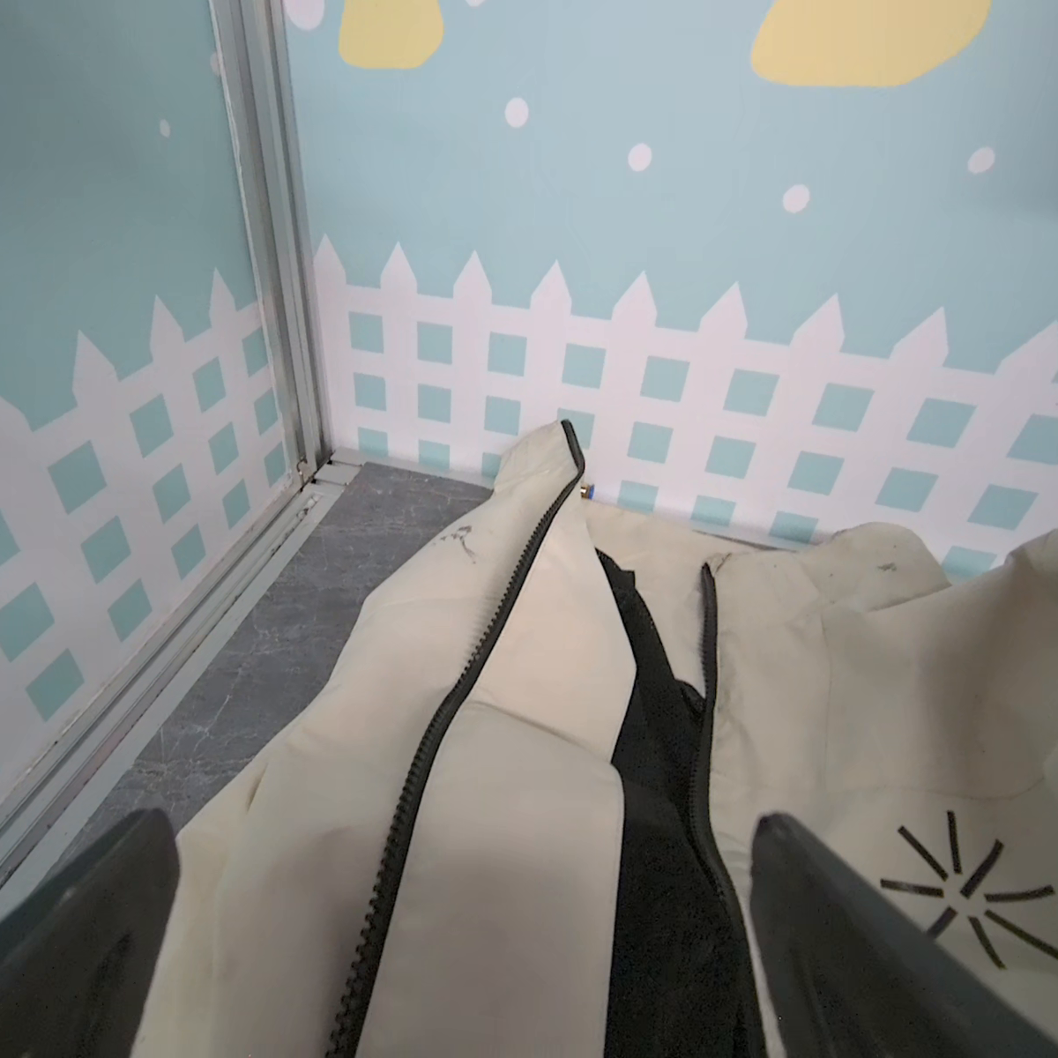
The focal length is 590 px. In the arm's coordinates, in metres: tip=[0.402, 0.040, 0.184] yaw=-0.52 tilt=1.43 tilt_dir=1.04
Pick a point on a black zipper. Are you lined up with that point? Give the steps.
Black zipper: pixel (382, 905)
Going straight down, the gripper lands at: (449, 1024)
Gap right in the image ≈ -0.017 m
Gap up in the image ≈ 0.022 m
Image right, in the arm's axes = (cos(yaw), sin(yaw)) = (cos(-0.52), sin(-0.52)) = (0.868, -0.497)
Image up, in the arm's axes = (-sin(yaw), cos(yaw)) = (0.497, 0.868)
Move = gap right × image right + gap up × image up = -0.017 × (0.868, -0.497) + 0.022 × (0.497, 0.868) = (-0.004, 0.028) m
New position = tip + move = (0.402, 0.040) + (-0.004, 0.028) = (0.398, 0.068) m
Length of the move = √((-0.004)² + 0.028²) = 0.028 m
Lined up (within 0.02 m)? 0.028 ≥ 0.02, so no
